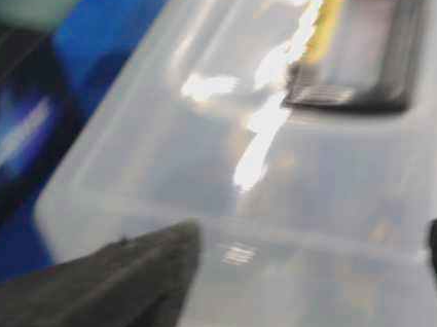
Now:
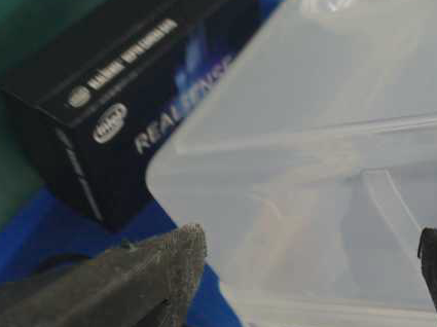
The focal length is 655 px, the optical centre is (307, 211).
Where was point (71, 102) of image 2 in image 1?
out of view
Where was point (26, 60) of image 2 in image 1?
out of view
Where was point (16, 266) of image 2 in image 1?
out of view
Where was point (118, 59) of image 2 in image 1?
out of view
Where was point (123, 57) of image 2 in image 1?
out of view
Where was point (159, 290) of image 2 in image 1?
on the gripper
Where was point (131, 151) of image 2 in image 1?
out of view
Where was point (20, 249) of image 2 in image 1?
out of view
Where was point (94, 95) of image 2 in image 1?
out of view
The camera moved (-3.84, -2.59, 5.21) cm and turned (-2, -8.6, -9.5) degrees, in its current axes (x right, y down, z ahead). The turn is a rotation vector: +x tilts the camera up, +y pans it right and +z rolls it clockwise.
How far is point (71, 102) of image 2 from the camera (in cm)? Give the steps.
In image 1: out of view, so can't triangulate
Depth by eye: about 29.4 cm
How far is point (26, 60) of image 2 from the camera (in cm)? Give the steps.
In image 1: out of view, so can't triangulate
Depth by eye: about 31.2 cm
